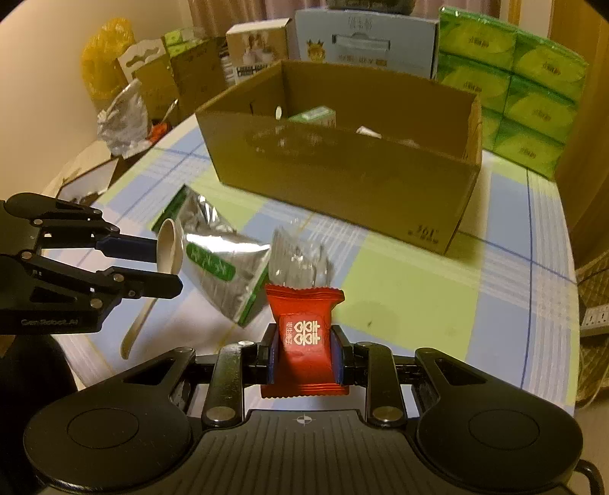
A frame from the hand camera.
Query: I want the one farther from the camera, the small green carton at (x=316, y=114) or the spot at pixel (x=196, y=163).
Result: The spot at pixel (x=196, y=163).
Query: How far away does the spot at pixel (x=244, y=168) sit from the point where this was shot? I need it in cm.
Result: Its depth is about 36.0 cm.
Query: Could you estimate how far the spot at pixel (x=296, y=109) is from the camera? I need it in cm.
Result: The depth is 48.1 cm.
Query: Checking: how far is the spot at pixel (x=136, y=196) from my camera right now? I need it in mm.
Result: 426 mm or so.
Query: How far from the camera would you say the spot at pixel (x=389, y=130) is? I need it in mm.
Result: Looks like 429 mm.
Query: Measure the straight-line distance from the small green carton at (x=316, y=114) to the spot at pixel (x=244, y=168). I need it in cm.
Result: The distance is about 12.4 cm.
